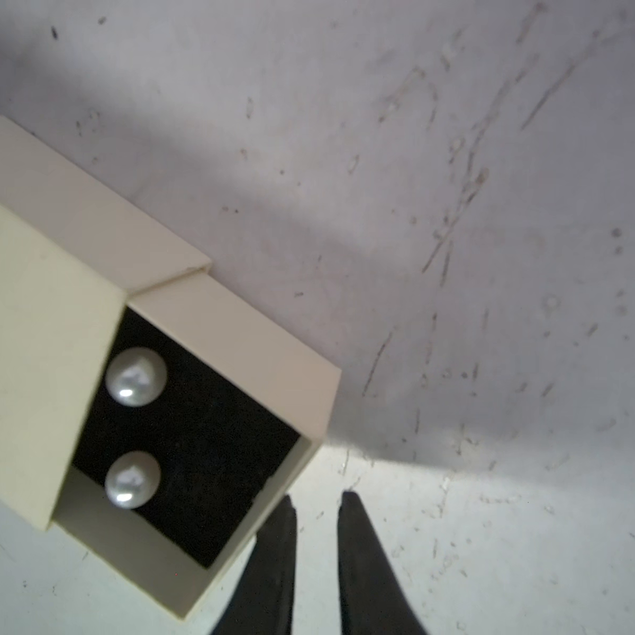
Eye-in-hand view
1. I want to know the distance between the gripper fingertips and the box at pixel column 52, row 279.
~3.3 in
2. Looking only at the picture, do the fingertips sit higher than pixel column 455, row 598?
yes
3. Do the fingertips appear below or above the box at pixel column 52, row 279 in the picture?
below
